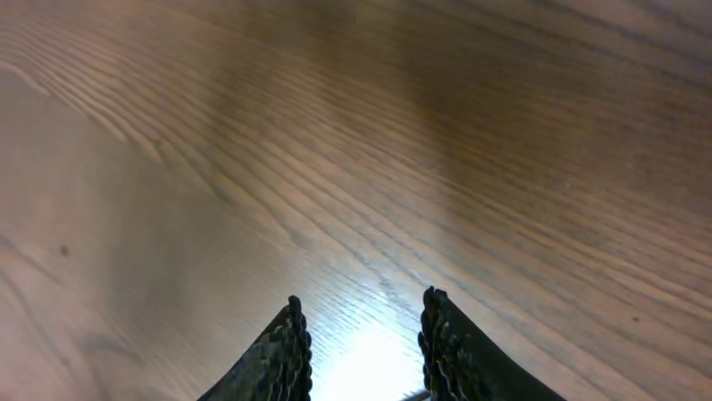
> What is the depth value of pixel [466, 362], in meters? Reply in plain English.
The range from the camera to pixel [466, 362] is 0.065m.
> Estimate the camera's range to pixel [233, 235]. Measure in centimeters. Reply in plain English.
The depth of pixel [233, 235] is 31.2cm.
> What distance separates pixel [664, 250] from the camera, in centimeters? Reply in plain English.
Seen from the camera, pixel [664, 250] lies at a depth of 19.6cm.
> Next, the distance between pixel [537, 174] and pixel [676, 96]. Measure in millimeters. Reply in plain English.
A straight line from pixel [537, 174] to pixel [676, 96] would be 81mm long.
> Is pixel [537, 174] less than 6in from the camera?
no
